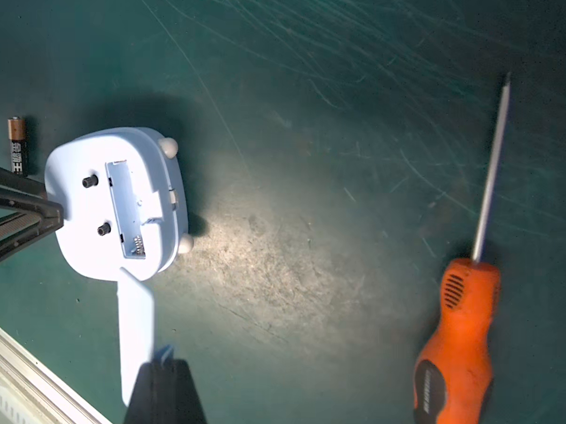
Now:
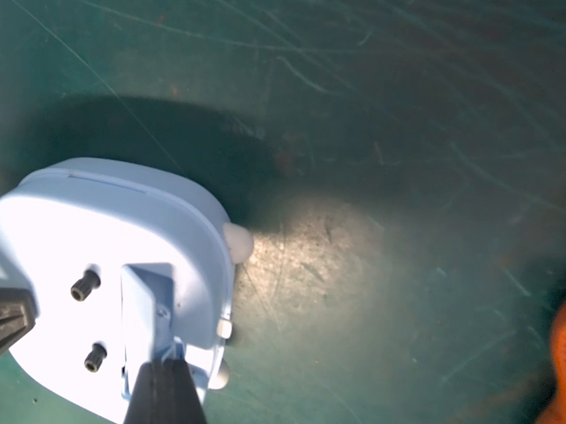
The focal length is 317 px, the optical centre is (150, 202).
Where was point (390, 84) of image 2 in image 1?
[371, 108]
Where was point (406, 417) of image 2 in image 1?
[348, 339]
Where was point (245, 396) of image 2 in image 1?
[241, 312]
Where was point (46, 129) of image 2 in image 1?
[149, 96]
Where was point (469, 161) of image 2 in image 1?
[409, 163]
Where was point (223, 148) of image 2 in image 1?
[264, 129]
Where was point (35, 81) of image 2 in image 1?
[150, 64]
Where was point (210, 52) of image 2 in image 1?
[269, 68]
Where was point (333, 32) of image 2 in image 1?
[343, 71]
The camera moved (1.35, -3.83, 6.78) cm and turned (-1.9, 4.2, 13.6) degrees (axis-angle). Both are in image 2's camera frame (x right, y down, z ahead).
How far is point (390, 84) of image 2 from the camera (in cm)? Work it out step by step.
Same point in image 1: (371, 108)
Lens distortion: small, but non-square pixels can throw off triangulation
Depth by eye ≈ 9.0 cm
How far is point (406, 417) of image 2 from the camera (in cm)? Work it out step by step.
Same point in image 1: (348, 339)
Lens distortion: small, but non-square pixels can throw off triangulation
Depth by eye ≈ 12.3 cm
